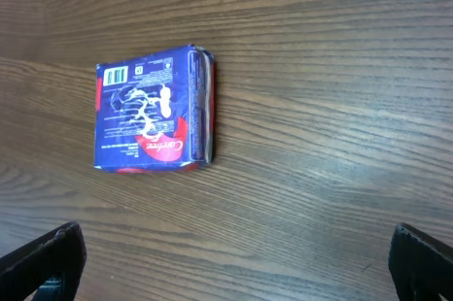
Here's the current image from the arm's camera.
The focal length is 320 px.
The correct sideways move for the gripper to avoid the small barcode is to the right.
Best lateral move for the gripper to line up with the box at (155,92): left.
